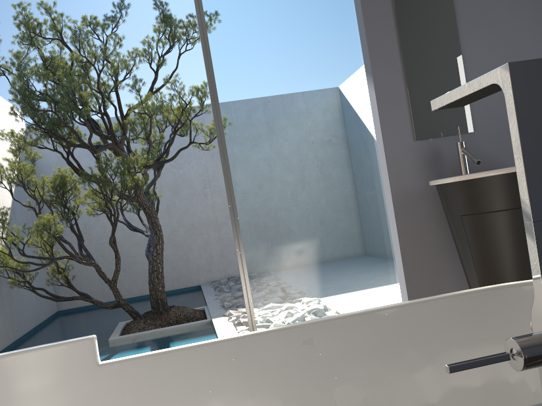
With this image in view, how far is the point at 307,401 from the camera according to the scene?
1.54 meters

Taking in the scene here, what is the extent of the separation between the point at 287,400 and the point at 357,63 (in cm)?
231

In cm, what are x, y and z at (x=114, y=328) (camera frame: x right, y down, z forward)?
(-174, 140, 643)

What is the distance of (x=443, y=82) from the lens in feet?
10.9

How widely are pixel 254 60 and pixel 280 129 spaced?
1.35 ft

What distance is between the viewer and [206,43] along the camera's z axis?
10.6ft

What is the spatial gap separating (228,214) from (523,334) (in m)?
7.60

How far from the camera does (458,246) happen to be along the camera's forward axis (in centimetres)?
289

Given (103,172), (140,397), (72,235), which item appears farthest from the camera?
(72,235)

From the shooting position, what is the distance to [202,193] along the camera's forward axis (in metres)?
9.04

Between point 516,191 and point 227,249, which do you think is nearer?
point 516,191

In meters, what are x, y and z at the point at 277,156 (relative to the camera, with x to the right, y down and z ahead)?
(0.04, -0.26, 3.28)

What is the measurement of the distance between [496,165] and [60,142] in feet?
12.2

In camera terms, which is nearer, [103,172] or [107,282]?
[103,172]

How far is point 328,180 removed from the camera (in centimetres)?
332

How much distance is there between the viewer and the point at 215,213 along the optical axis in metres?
9.06

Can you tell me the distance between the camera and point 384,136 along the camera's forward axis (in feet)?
10.7

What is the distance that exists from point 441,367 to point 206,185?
7.64 meters

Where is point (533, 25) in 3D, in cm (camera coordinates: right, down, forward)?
(153, -103, 342)

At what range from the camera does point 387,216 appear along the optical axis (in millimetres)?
3364

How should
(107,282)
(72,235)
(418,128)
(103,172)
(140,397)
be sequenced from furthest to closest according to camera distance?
(72,235) > (107,282) > (103,172) > (418,128) > (140,397)

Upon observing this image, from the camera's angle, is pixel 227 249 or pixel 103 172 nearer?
pixel 103 172

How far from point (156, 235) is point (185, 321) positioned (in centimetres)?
95
